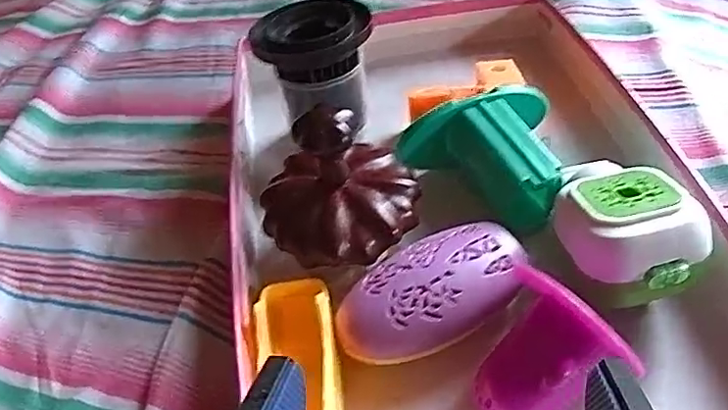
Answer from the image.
[request] If something struck the green spool at (x=488, y=143) on its right as seen in the photo, would the green spool at (x=488, y=143) move toward the middle or the edge of the frame?
[reply] the middle
[request] In image pixel coordinates, with x growing rightward, does the green spool at (x=488, y=143) have a smaller x value than the black cylinder at (x=316, y=60)?
[reply] no
[request] If you index the photo as a matrix with rows counted from the top, does the green spool at (x=488, y=143) sit in a later row than the black cylinder at (x=316, y=60)?
[reply] yes
[request] Sweeping the magenta scoop at (x=547, y=359) farther from the black cylinder at (x=316, y=60): fingers go on which side of the magenta scoop at (x=547, y=359), right or left, in the camera view?
[reply] left
